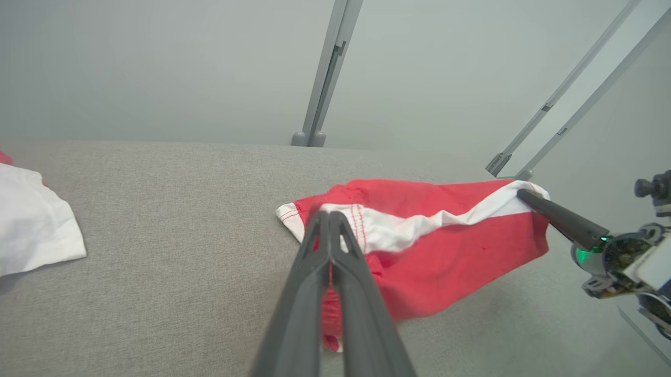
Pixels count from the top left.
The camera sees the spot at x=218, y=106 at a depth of 25 inches.
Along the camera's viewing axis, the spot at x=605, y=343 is 14 inches out.
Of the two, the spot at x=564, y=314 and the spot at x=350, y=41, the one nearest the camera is the spot at x=564, y=314.
